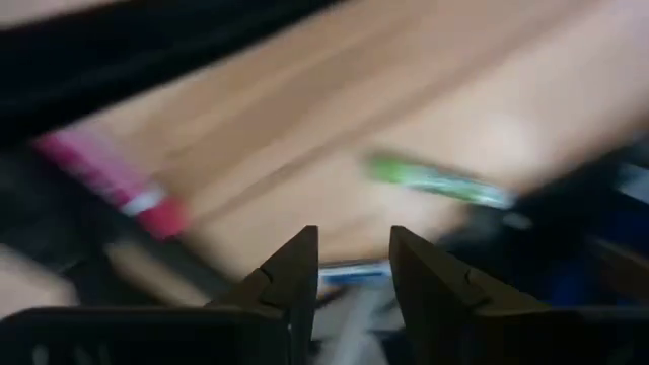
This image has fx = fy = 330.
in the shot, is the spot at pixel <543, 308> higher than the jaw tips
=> No.
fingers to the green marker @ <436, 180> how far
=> Roughly 18.0 centimetres.
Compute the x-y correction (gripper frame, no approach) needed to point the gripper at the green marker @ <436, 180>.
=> 7.9 centimetres to the right, 3.3 centimetres down.
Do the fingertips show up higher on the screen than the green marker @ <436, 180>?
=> No.
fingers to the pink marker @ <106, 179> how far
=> Roughly 17.7 centimetres.
